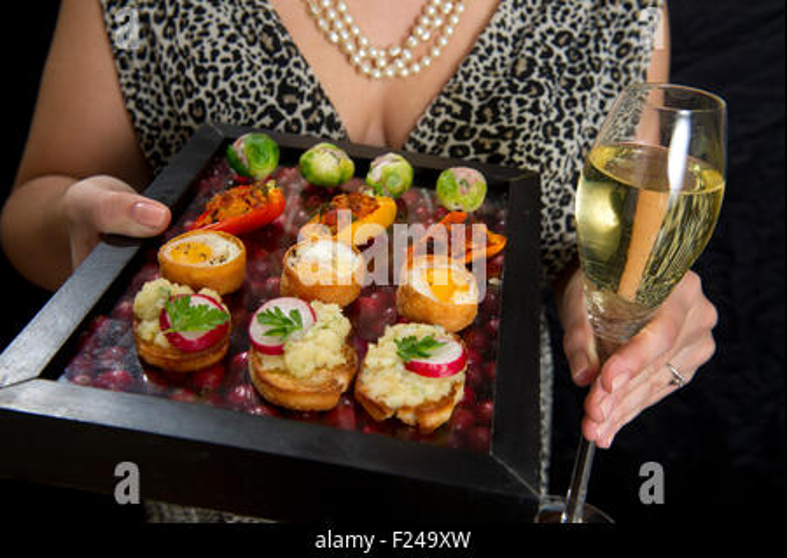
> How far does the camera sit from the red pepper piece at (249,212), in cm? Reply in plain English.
About 55.4 centimetres.
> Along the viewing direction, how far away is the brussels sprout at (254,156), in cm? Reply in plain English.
Looks like 59.4 centimetres.
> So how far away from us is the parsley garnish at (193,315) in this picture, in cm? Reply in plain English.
Estimated at 46.5 centimetres.
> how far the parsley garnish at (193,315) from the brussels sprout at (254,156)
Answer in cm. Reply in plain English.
approx 15.7 centimetres
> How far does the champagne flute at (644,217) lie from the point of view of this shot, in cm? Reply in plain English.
The champagne flute at (644,217) sits about 47.0 centimetres away.
